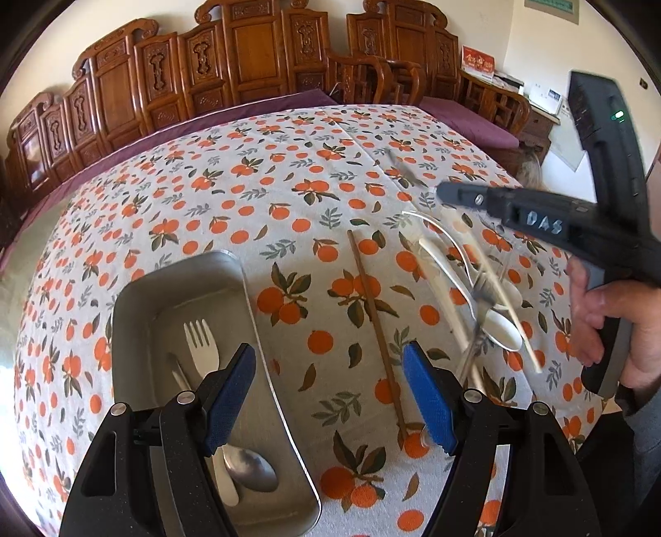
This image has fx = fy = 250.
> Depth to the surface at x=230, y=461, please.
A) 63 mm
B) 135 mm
B
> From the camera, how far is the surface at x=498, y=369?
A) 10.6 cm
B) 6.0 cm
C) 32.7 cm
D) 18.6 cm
D
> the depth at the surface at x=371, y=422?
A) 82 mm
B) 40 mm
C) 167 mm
C
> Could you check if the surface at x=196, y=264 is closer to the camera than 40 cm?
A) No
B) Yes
B
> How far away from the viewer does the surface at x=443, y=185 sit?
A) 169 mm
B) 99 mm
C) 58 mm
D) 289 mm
A
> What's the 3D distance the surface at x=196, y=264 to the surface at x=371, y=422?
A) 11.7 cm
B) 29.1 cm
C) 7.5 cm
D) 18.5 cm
D
